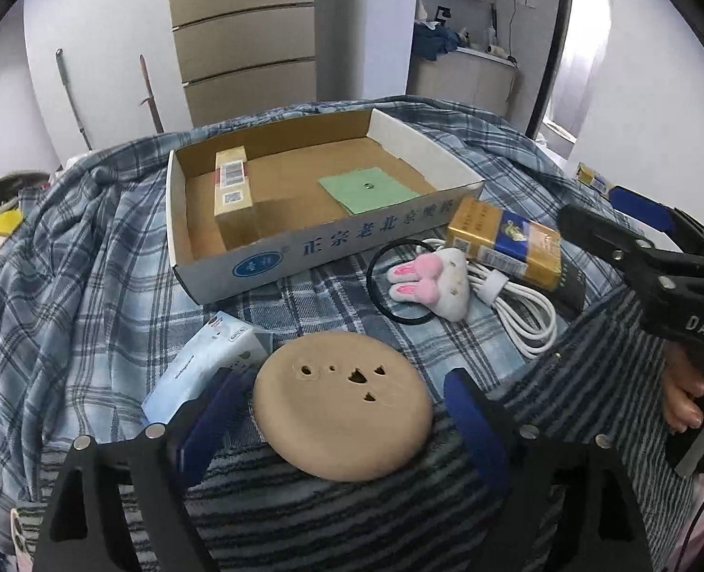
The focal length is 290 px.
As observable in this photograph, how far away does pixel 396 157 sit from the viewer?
1.007ft

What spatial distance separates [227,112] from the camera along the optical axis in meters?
0.91

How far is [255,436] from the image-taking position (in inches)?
5.00

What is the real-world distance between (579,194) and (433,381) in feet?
0.98

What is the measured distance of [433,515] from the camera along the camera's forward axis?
8.8 centimetres

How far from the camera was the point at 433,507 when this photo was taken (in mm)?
91

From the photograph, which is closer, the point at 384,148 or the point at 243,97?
the point at 384,148

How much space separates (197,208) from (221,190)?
98 mm

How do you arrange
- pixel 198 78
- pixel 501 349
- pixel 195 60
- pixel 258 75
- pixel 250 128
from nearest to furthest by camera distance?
pixel 501 349 → pixel 250 128 → pixel 195 60 → pixel 198 78 → pixel 258 75

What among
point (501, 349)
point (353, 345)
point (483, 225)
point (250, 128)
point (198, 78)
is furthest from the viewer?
point (198, 78)

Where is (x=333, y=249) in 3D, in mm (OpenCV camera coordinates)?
(-12, -24, 189)

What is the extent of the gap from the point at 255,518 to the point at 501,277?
191mm

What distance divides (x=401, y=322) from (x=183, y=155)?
0.860 ft

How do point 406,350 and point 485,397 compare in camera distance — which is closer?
point 485,397

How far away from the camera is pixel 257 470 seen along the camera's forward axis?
0.10m

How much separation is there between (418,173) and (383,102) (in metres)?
0.19

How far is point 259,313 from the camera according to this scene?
173 millimetres

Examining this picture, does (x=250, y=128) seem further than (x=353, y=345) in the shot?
Yes

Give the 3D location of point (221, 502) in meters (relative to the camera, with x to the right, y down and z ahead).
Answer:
(-0.050, 0.083, 0.081)

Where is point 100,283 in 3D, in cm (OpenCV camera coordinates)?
(-21.1, -0.3, 17.7)

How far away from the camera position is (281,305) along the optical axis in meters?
0.18

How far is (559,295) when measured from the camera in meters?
0.17

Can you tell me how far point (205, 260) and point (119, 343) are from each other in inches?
3.34
